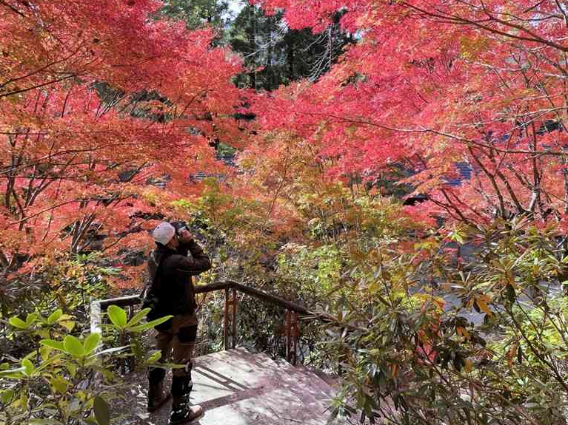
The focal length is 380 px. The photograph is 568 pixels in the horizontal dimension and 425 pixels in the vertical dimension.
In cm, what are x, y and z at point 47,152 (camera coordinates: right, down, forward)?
(-275, -70, 435)

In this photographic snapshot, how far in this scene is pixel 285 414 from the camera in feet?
11.4

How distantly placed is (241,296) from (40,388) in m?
3.79

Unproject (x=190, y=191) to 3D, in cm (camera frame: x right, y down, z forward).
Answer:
(-178, -41, 716)

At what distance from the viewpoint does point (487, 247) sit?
2.18 m

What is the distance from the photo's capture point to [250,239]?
628 cm

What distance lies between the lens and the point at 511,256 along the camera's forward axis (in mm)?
2590

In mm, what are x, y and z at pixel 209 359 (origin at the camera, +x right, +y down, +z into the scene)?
(-897, 1785, 4531)

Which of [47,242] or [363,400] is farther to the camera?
[47,242]

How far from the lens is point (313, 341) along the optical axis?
5430mm

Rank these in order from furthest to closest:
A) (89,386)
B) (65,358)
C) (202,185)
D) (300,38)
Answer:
(300,38)
(202,185)
(89,386)
(65,358)

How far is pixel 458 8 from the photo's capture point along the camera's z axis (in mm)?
3462

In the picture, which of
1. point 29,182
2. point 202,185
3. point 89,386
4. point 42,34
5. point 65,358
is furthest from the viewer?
point 202,185

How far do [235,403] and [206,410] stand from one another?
280 mm

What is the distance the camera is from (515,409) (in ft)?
6.35

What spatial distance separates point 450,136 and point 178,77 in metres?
4.67

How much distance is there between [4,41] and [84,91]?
3.56m

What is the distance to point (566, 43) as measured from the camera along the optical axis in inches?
162

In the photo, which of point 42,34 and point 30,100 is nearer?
point 42,34

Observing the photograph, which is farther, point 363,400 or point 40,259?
point 40,259

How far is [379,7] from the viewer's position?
139 inches

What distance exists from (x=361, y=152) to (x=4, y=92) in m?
5.57

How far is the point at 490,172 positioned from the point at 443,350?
6.08 metres
